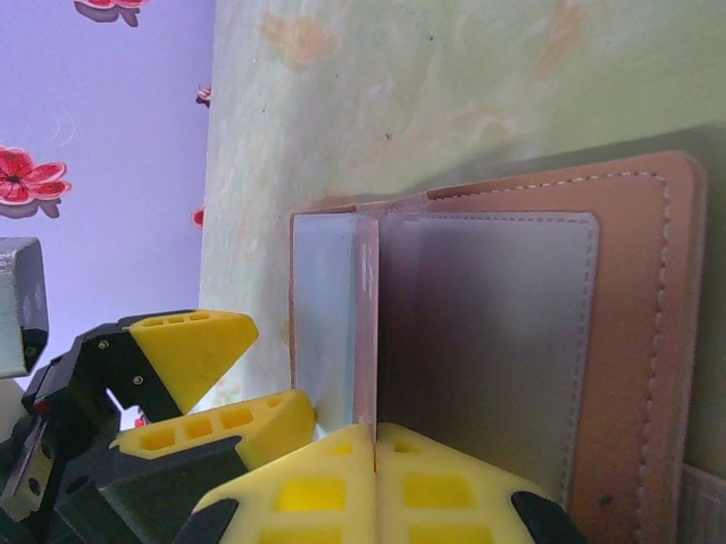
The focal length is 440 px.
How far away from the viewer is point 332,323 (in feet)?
0.524

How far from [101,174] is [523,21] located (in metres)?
0.630

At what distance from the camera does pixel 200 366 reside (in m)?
0.241

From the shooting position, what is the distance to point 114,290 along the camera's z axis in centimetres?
60.1

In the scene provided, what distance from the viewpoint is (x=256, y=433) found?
0.441ft

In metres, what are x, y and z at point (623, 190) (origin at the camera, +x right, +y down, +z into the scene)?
(0.040, -0.013, 0.067)

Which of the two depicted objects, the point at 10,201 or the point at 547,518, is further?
the point at 10,201

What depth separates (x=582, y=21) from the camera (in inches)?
3.06

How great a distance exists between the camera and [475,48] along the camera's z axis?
10.4 centimetres

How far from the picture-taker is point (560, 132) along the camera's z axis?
81 mm

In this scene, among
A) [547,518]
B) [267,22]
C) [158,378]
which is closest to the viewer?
[547,518]

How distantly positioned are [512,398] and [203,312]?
0.670 ft

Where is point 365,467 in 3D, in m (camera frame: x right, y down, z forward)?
(0.000, 0.032, 0.072)

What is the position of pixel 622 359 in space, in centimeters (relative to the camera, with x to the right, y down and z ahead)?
(4.0, 1.3, 6.7)

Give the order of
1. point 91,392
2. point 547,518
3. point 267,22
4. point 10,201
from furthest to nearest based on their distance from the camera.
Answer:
point 10,201 > point 267,22 > point 91,392 > point 547,518

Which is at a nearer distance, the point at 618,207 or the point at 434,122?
the point at 618,207

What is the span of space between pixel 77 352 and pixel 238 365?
0.434 feet

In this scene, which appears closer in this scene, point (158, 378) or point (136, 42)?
point (158, 378)

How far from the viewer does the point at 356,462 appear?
0.242 feet

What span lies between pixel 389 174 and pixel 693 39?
0.086 meters

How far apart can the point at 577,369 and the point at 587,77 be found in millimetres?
50

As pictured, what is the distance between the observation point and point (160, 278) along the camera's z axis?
0.628m

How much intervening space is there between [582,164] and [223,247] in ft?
1.240
